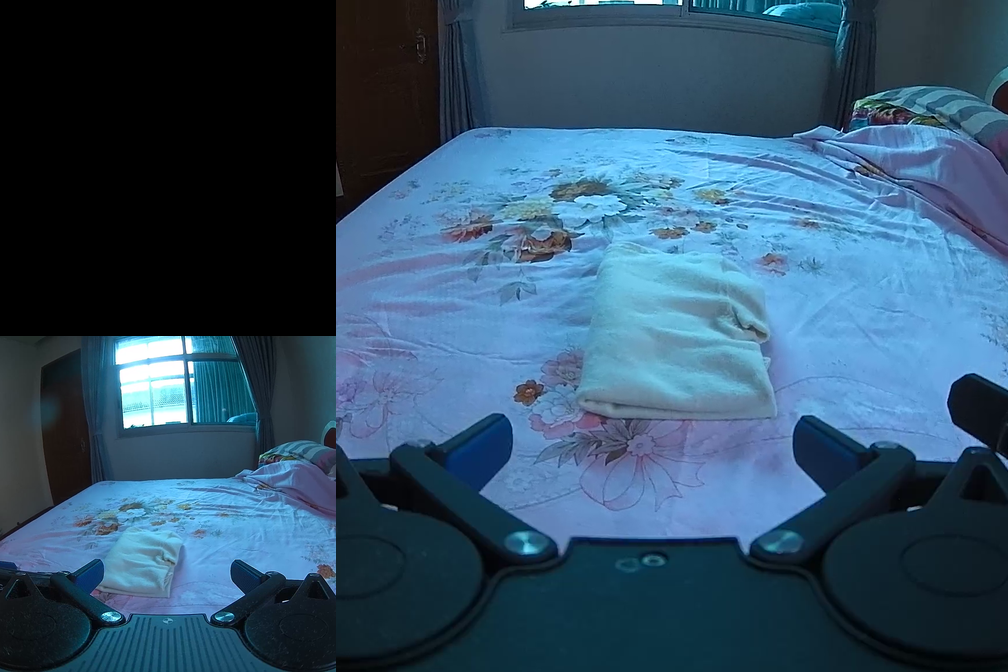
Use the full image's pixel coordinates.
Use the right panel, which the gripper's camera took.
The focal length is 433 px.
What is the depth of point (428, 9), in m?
1.571
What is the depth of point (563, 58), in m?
1.796
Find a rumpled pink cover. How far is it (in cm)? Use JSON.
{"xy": [956, 179], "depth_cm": 80.0}
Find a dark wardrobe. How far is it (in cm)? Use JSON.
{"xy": [376, 69], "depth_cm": 174.5}
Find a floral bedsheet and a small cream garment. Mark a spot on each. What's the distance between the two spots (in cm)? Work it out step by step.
Floral bedsheet: at (376, 295), depth ~ 54.1 cm
Small cream garment: at (678, 338), depth ~ 43.9 cm
Offset across the image ~ 43.7 cm
Depth offset = 54.1 - 43.9 = 10.2 cm
Distance = sqrt(offset across the image**2 + depth offset**2) = sqrt(43.7**2 + 10.2**2) = 44.9 cm
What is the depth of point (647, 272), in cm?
53.9
